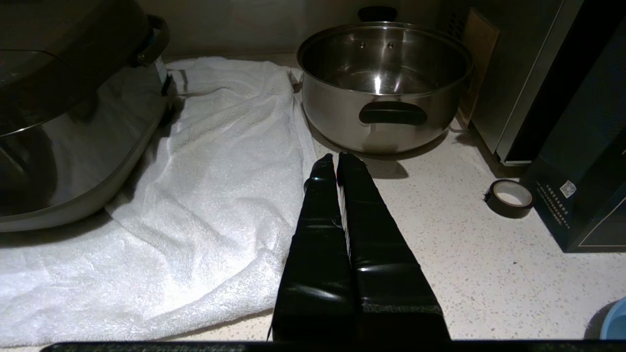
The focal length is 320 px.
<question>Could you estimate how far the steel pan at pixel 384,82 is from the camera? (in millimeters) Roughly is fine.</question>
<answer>559 millimetres.</answer>
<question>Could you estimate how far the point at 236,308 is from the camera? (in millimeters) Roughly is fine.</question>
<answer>291 millimetres.</answer>
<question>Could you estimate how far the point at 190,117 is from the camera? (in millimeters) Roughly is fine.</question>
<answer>555 millimetres.</answer>
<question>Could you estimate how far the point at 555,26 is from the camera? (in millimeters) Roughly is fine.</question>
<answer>314 millimetres.</answer>
